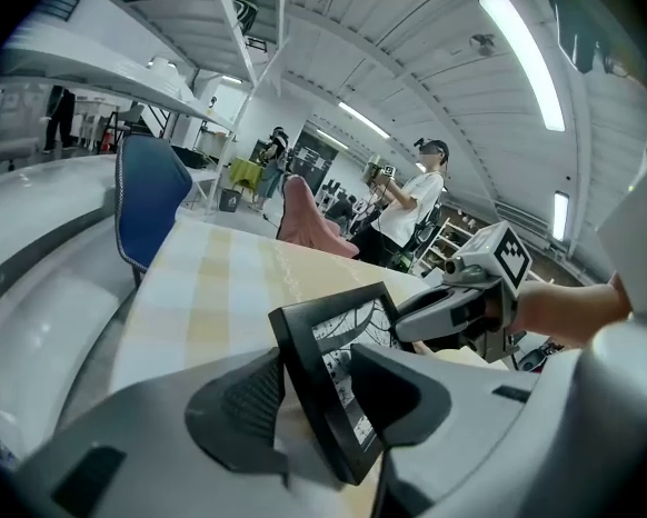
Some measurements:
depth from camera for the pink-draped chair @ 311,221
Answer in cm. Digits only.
116.5
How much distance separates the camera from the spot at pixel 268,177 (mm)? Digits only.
2709
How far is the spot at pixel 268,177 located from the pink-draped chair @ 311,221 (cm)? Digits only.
212.9
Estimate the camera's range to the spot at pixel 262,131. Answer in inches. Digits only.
159.6
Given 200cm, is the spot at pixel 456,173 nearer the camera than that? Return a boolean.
false
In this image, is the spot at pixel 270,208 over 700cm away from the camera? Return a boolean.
false
